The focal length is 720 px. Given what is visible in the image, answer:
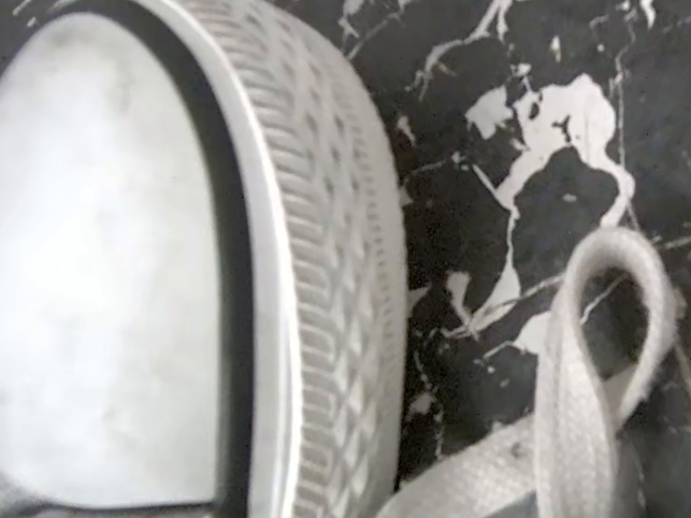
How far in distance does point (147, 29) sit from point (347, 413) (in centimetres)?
5.1

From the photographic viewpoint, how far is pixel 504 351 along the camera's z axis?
11.0 cm

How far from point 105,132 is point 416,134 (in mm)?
45

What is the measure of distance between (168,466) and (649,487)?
0.199ft

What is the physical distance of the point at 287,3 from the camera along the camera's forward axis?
143 mm

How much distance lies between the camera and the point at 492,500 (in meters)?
0.103

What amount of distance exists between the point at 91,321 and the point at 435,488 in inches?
1.86

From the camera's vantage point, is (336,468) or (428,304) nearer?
(336,468)

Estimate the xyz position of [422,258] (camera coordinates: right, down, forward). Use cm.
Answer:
(1.3, 0.0, 12.0)

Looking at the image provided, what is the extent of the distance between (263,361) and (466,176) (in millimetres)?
43

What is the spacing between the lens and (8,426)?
0.334 ft

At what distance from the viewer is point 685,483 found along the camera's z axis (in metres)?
0.091

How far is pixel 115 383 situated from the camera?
0.097 meters

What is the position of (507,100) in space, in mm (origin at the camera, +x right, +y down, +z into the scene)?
(25, -23, 112)

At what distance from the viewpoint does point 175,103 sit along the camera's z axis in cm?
9.7

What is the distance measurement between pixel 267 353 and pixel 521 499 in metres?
0.043

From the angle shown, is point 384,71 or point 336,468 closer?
point 336,468

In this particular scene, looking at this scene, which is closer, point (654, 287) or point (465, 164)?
point (654, 287)

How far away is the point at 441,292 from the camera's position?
0.118 metres

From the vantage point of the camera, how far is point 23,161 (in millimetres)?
108

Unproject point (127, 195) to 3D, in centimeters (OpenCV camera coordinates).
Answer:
(-2.4, -0.7, 9.9)
